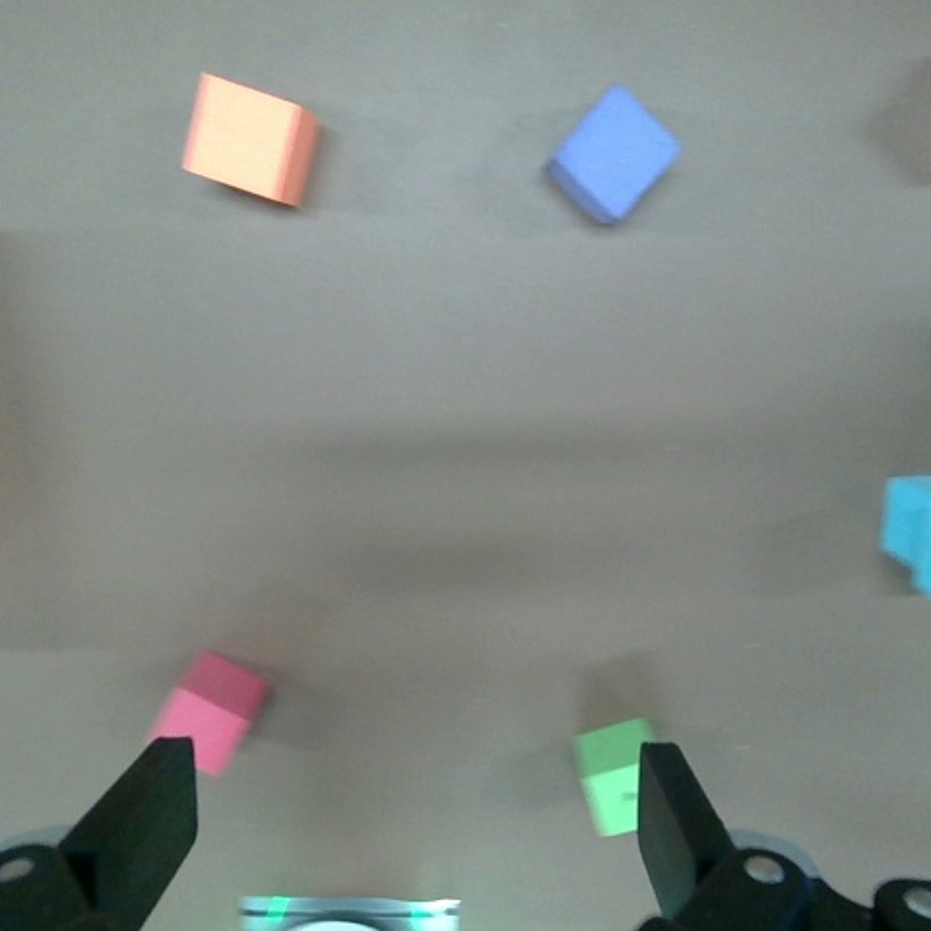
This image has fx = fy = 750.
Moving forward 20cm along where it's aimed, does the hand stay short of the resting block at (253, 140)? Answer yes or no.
Yes.

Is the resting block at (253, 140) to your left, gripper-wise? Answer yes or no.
Yes.

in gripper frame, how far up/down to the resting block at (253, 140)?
Up by 24.4cm.

